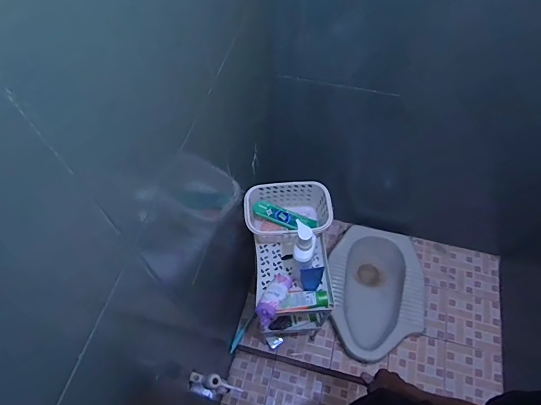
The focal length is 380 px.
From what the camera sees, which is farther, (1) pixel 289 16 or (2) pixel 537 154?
(2) pixel 537 154

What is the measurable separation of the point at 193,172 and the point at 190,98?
222 millimetres

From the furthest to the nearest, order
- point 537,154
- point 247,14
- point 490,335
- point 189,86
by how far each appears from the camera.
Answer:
point 490,335
point 537,154
point 189,86
point 247,14

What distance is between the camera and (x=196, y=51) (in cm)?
100.0

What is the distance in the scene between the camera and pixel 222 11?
0.944m

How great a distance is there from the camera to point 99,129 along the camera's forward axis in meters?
1.002

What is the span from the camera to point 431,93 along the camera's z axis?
141.0 cm

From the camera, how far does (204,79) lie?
1.036 meters

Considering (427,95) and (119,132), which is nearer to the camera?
(119,132)

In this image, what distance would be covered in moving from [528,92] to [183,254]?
3.860 feet

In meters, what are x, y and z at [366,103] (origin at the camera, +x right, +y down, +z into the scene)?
(0.401, -0.413, 1.572)

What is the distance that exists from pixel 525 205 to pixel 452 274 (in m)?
0.394

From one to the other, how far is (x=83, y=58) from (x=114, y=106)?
133 millimetres

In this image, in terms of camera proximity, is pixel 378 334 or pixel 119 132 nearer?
pixel 119 132

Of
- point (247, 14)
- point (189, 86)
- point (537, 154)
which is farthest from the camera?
point (537, 154)

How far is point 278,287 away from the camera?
0.991 m

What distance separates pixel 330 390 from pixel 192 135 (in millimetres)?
1132

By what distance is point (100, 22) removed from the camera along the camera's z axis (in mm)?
929

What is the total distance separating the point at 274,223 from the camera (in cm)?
108.4

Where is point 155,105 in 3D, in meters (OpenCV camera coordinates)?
(-0.320, -0.272, 1.046)

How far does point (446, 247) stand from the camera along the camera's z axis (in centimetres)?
163.6

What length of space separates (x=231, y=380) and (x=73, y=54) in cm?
128.8

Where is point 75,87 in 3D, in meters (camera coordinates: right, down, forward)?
(-0.496, -0.293, 0.953)
